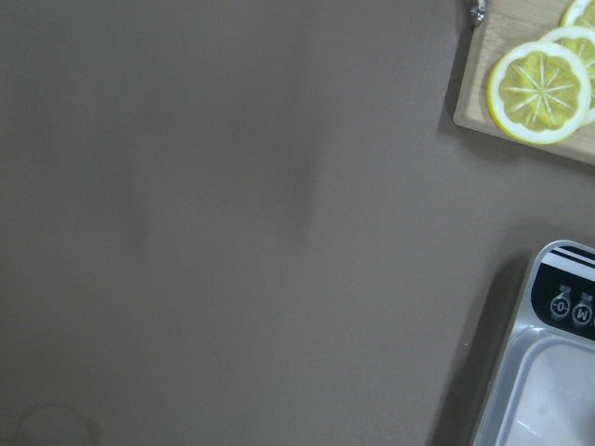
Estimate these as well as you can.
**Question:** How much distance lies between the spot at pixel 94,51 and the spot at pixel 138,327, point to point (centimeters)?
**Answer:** 16.0 cm

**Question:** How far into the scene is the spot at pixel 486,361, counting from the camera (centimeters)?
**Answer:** 27.0 cm

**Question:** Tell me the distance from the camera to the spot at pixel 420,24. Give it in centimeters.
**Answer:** 26.3 cm

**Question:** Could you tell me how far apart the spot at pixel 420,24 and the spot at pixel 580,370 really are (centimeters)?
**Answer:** 21.9 cm

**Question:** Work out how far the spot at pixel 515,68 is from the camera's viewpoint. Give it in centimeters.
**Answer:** 24.4 cm

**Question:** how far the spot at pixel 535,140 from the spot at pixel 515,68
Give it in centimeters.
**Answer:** 4.3 cm

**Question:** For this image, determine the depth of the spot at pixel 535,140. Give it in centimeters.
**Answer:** 24.7 cm

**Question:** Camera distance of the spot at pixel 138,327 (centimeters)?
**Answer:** 25.0 cm

